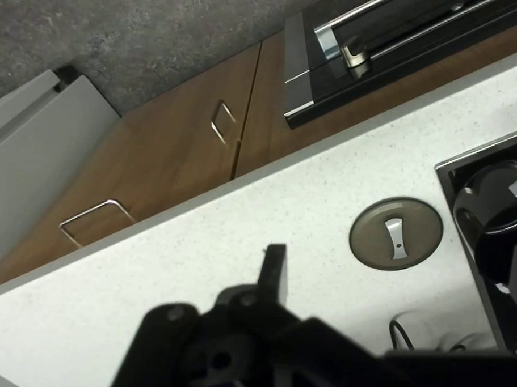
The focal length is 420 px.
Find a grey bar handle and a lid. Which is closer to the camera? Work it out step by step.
Grey bar handle: at (109, 201), depth: about 59.3 cm
Lid: at (397, 230), depth: about 48.2 cm
Comparison: 48.2 < 59.3
Closer to the camera: lid
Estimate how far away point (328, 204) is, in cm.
47.4
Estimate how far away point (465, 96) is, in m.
0.404
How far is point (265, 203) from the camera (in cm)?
46.8
